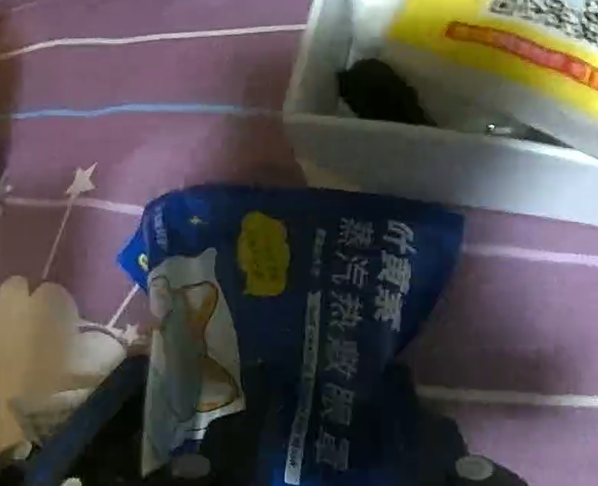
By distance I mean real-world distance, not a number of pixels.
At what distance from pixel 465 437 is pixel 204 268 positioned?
88mm

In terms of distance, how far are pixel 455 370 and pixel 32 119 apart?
0.665 feet

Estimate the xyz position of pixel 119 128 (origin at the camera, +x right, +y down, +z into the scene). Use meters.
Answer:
(-0.071, -0.045, 0.175)

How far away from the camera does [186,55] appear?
0.18 meters

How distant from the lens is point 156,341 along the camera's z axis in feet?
0.41

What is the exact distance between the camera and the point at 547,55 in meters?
0.09

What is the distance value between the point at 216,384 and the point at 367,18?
11.4 cm

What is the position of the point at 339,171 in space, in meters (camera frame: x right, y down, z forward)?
(0.011, -0.020, 0.133)

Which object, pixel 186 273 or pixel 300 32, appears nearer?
pixel 186 273

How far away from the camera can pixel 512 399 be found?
11.5 centimetres

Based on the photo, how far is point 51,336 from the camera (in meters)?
0.15

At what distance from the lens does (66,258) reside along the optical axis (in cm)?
15.9

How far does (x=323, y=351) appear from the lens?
0.12 meters

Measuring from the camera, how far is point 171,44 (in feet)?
0.61

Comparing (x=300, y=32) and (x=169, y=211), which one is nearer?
(x=169, y=211)

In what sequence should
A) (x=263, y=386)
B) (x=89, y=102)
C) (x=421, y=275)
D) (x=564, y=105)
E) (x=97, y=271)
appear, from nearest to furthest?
(x=564, y=105) < (x=263, y=386) < (x=421, y=275) < (x=97, y=271) < (x=89, y=102)

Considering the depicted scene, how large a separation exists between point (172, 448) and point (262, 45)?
146 mm
